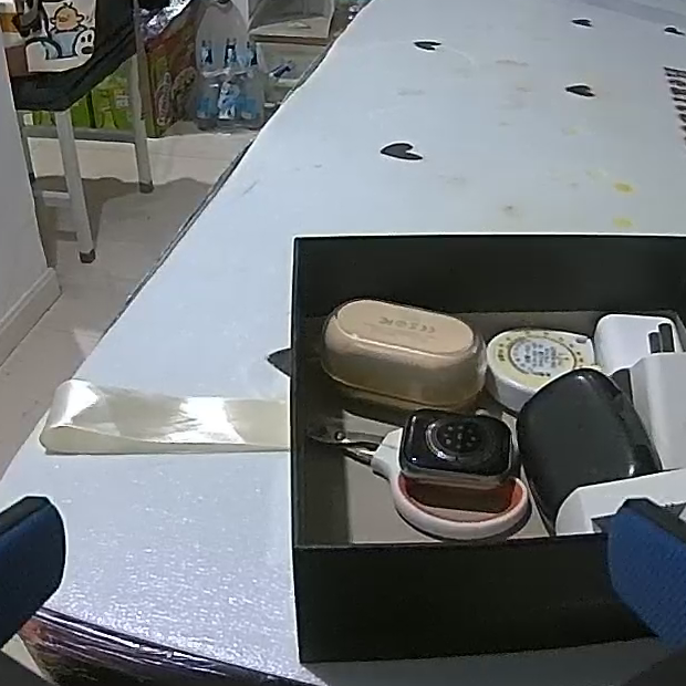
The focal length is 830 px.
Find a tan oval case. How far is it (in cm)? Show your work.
Location: (403, 353)
Endpoints: (322, 341), (485, 374)
Span in pixels = √((485 - 322)² + (374 - 341)²) = 166 px
Physical span ≈ 7.2 cm
Depth = focal length · physical span / span in pixels = 830 · 7.2 / 166 = 36.0 cm
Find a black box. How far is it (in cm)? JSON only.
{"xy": [517, 596], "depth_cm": 25.1}
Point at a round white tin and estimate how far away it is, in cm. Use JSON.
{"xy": [541, 359], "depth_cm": 37.5}
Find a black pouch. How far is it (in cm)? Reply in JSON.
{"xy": [583, 436], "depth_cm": 31.5}
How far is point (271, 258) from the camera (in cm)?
48.0
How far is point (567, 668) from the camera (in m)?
0.269
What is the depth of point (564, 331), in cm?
39.5
